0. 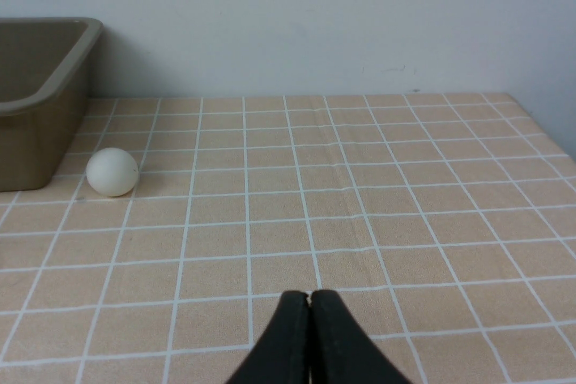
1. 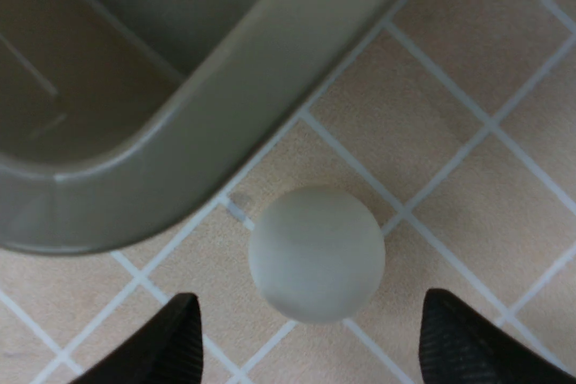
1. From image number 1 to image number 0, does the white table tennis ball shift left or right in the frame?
Left.
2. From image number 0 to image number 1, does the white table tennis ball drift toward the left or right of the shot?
Right.
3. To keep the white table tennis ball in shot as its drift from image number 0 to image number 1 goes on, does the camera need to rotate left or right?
Right.
